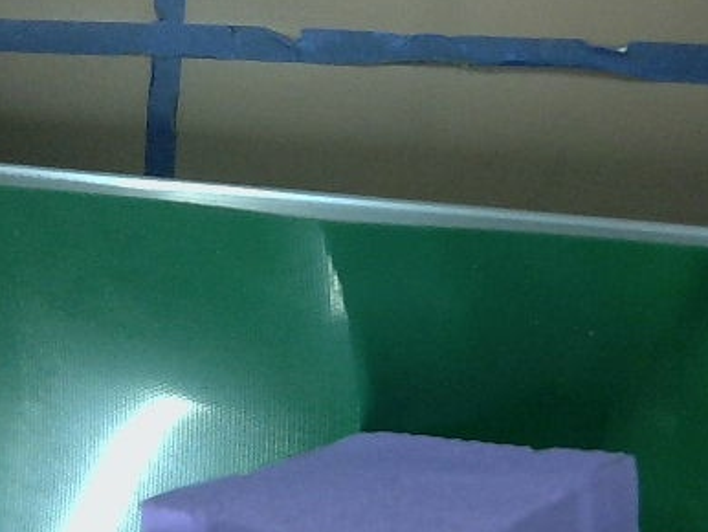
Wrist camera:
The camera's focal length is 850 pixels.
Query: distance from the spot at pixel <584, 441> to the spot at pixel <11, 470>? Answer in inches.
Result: About 4.9 inches, straight-line.
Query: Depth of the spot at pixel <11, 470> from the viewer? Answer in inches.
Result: Roughly 7.5 inches from the viewpoint.
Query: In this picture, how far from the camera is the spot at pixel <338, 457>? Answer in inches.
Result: The spot at pixel <338, 457> sits about 6.3 inches away.
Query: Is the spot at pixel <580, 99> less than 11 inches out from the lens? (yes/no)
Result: yes
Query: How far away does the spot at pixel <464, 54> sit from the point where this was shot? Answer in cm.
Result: I'd estimate 22.5 centimeters.
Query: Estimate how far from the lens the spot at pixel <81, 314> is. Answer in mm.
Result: Roughly 182 millimeters from the viewpoint.
